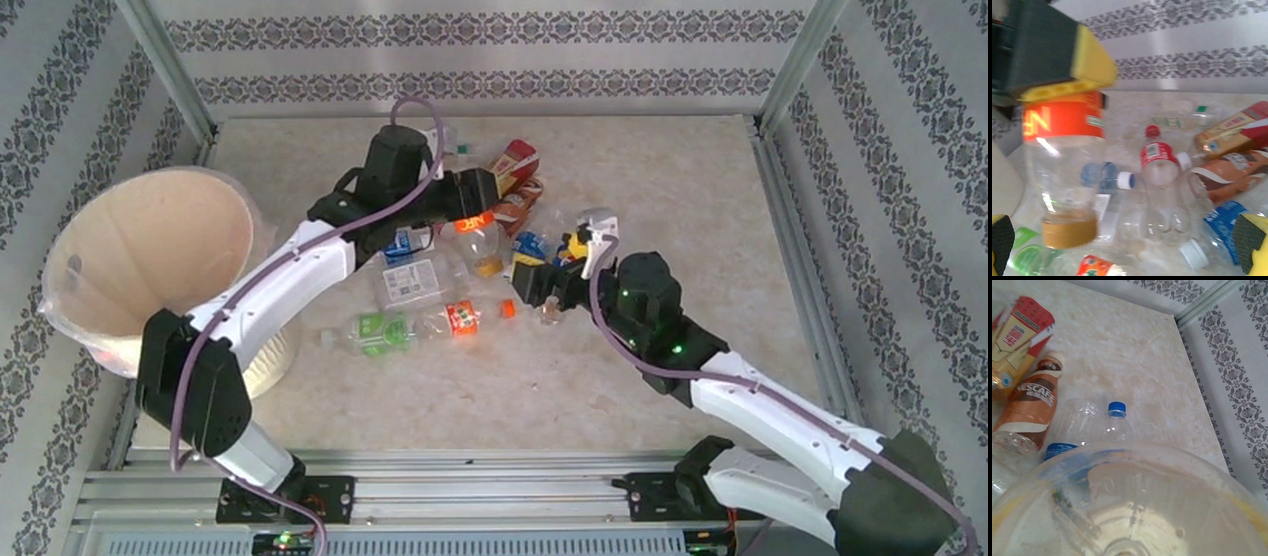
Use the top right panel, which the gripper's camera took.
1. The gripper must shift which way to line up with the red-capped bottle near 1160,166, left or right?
right
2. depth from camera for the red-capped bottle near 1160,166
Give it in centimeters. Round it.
36 centimeters
